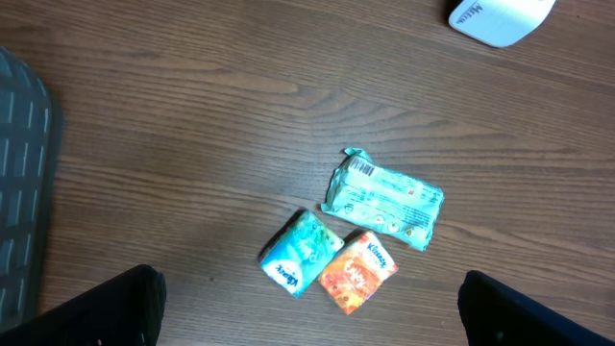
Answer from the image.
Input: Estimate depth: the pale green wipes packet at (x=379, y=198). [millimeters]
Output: 329 mm, roughly.
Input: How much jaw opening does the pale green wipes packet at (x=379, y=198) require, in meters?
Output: Just about 0.065 m.
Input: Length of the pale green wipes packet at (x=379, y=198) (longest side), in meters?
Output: Best guess, 0.117 m.
